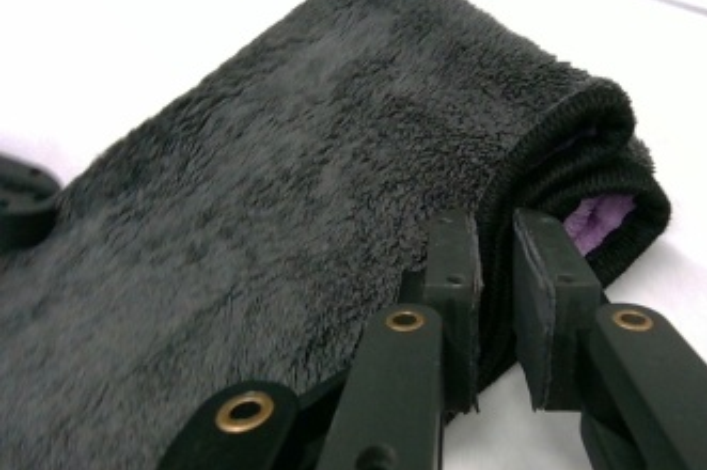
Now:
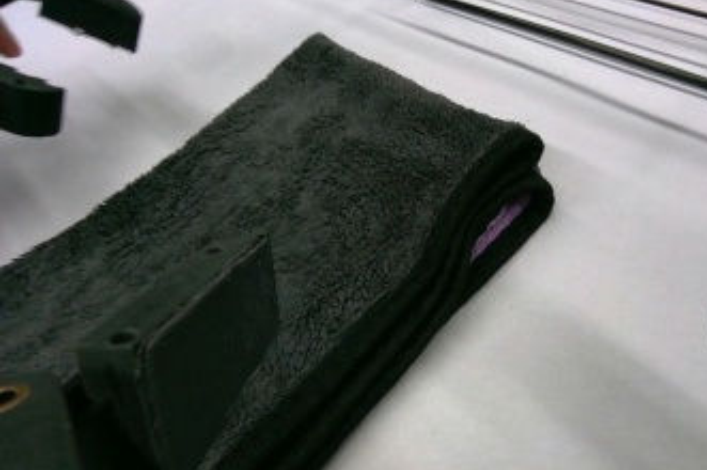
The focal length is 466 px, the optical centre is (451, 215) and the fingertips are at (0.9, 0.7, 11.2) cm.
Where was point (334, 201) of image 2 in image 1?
[363, 187]
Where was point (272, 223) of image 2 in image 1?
[284, 206]
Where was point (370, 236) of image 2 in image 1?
[404, 246]
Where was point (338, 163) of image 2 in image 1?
[375, 130]
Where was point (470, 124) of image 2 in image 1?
[556, 89]
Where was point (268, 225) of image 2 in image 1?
[279, 208]
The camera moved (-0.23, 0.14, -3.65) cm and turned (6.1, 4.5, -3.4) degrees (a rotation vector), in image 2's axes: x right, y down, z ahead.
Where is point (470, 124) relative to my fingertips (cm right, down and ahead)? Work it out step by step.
In image 1: (556, 89)
Lens distortion: too large to triangulate
Depth ≈ 17.8 cm
Right of the camera = (x - centre x) · depth / focal length = (470 - 451) · 17.8 / 466 = 0.7 cm
Down from the camera = (y - centre y) · depth / focal length = (124 - 215) · 17.8 / 466 = -3.5 cm
From the fingertips = (right, down, depth) - fingertips = (0.7, -3.5, 17.8) - (0.9, 0.7, 11.2) = (-0.2, -4.2, 6.6) cm
Between the fingers? no
